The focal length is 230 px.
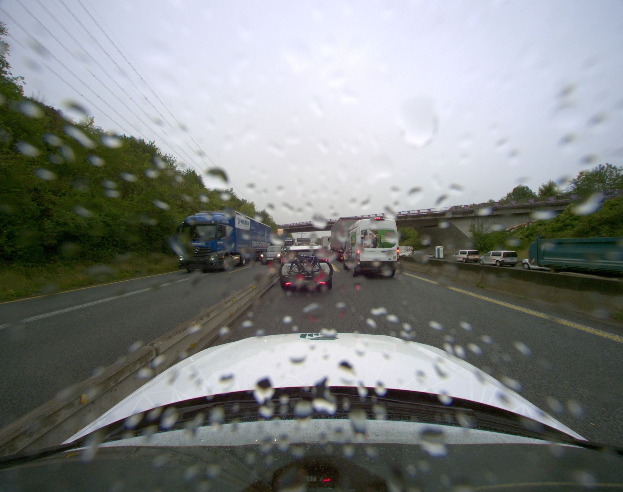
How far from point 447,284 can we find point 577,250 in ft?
15.1

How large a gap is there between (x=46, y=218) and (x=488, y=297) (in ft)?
65.9

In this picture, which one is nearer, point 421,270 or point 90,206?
point 421,270

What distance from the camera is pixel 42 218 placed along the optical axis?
11.9m

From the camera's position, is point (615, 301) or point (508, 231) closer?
point (615, 301)

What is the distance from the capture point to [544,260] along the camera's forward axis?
31.6 ft

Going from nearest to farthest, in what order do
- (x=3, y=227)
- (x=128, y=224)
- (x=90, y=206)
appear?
(x=3, y=227), (x=90, y=206), (x=128, y=224)

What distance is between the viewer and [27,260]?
34.6ft

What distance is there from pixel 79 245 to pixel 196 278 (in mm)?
7019

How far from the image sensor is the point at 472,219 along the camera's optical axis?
44.4 m

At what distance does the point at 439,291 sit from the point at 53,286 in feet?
45.6

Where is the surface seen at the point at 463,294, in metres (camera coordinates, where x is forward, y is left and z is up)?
(7.17, -4.54, -1.51)

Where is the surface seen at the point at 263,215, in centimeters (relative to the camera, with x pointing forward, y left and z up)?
(6223, 1400, 760)

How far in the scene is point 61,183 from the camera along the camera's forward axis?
13.7 m

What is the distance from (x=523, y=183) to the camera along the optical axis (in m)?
52.6

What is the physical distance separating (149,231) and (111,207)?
3.51 meters

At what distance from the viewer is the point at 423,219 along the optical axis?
179 ft

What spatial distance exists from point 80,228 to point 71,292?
21.6 feet

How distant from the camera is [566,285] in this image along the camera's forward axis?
5.69m

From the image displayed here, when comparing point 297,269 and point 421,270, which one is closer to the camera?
point 297,269

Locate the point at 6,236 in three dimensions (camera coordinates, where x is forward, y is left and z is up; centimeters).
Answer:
(966, 1280, 35)

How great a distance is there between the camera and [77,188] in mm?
14516

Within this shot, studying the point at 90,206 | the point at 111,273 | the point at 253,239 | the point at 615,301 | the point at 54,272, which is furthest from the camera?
the point at 253,239
